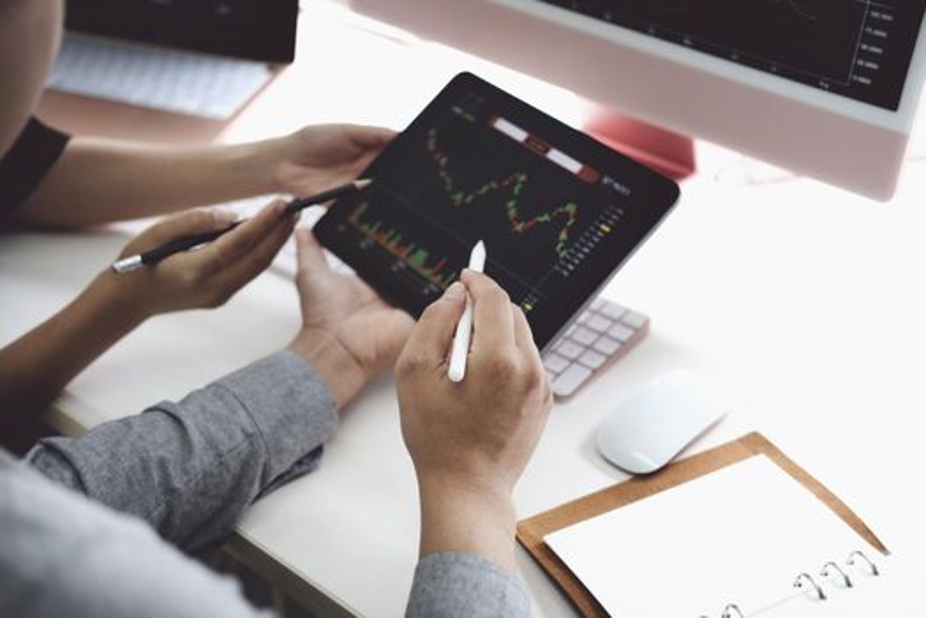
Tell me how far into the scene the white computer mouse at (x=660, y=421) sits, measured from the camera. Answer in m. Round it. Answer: It's roughly 1.10 meters from the lens.
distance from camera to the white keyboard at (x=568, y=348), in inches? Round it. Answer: About 46 inches.
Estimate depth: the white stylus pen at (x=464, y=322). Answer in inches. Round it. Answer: I'd estimate 40 inches.
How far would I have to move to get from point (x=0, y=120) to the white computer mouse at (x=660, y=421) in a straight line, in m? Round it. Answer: Just about 0.48 meters.
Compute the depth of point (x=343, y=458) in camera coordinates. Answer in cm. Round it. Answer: About 110 centimeters from the camera.
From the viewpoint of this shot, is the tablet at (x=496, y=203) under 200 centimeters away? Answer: Yes
